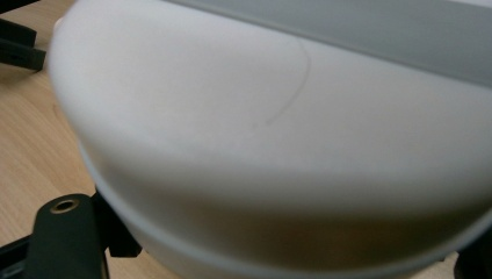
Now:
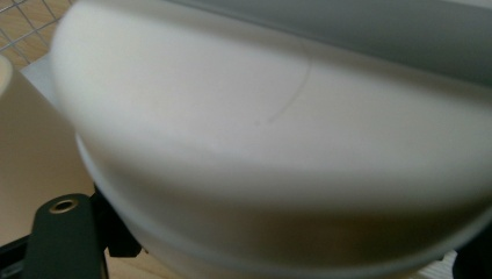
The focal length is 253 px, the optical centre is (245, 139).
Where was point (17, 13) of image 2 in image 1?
out of view
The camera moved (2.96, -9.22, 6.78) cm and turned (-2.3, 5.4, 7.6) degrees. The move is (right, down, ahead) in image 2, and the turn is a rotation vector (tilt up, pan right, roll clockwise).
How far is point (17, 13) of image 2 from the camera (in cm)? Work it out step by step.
Same point in image 1: out of view, so can't triangulate
Depth by eye ≈ 36.8 cm
